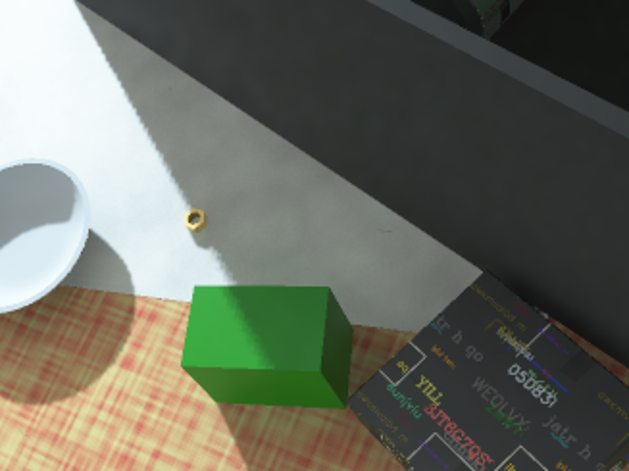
Tell me the distance from the viewpoint to the block at <270, 345>. I need it in meters. -> approx. 0.42m
Determine whether point <543, 323> is located at a distance greater than 0.2m from the camera. Reply YES or NO. -> YES
what depth is the bowl at <12, 235> at
I need it in meters. -> approx. 0.53m
Camera distance of point <185, 37>? I need it in meters. -> approx. 0.50m
How far from the camera would you say point <402, 200> is? I need it in meters. -> approx. 0.46m
Estimate how far the bowl at <12, 235> lies from the block at <270, 345> in the physical scene. I need it in meters. -> approx. 0.17m
How far away from the viewer does point <4, 368> sit? I need it in meters. -> approx. 0.50m
